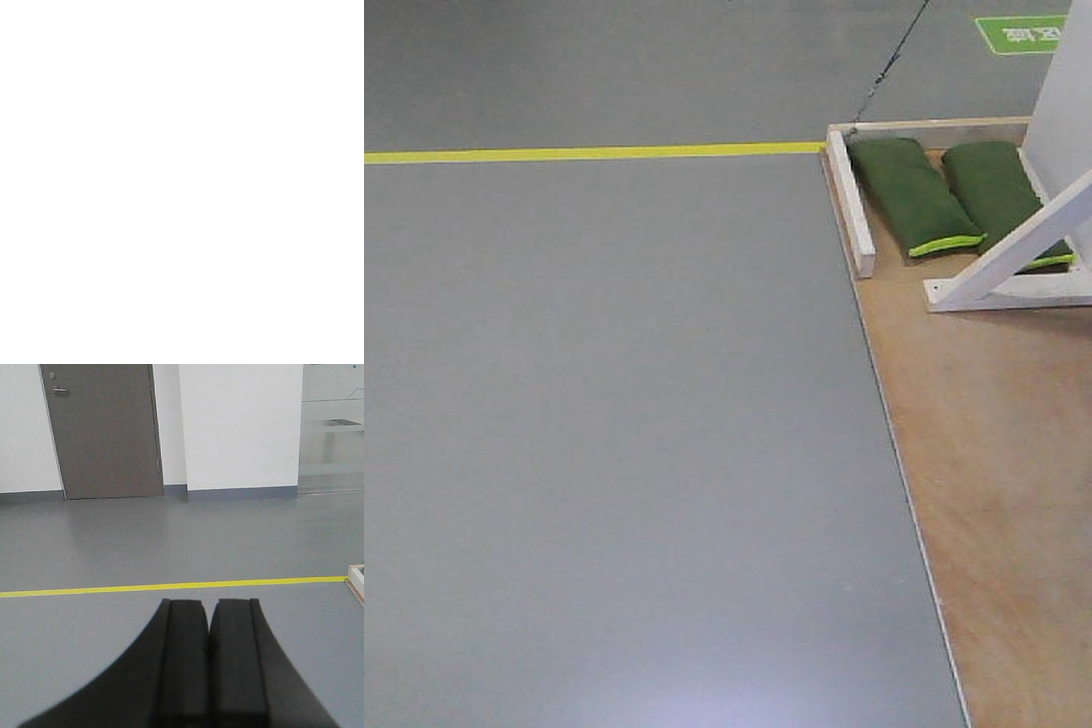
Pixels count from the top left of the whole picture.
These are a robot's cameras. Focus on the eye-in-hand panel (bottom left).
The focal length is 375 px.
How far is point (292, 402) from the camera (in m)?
3.01
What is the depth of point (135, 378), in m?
3.15
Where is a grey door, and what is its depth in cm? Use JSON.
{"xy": [103, 428], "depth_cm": 328.8}
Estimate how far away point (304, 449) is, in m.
3.24
